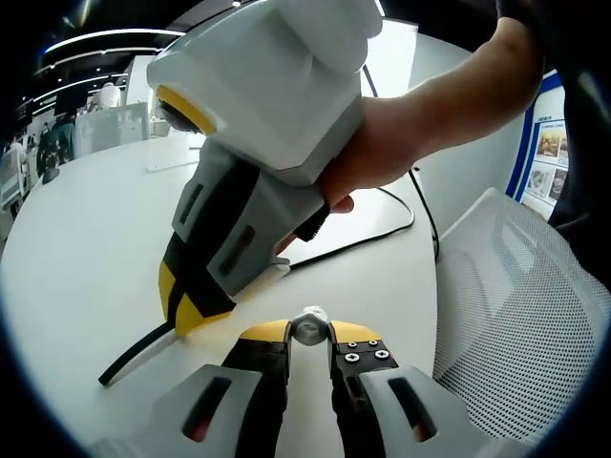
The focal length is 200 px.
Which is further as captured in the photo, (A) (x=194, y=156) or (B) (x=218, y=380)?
(A) (x=194, y=156)

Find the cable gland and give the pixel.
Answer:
(309, 326)

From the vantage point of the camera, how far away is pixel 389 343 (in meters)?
0.146

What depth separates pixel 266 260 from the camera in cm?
8.7

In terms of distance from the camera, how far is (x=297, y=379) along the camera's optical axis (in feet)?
0.359

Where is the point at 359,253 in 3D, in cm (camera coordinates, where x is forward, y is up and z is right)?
(25.9, -2.9, 6.7)

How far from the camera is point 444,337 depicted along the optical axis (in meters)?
0.166

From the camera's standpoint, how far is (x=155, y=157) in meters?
0.445

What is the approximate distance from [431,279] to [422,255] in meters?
0.060

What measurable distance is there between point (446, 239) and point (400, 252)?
0.468 ft

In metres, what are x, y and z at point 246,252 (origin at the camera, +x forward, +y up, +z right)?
(0.089, -0.010, -0.028)

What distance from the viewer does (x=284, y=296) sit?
17.2 cm

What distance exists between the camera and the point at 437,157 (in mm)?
1860

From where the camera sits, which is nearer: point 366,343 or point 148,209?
point 366,343

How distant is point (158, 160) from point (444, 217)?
2696 millimetres

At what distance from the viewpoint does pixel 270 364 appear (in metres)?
0.065

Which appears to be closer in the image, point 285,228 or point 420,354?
point 285,228

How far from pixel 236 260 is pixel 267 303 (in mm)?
85
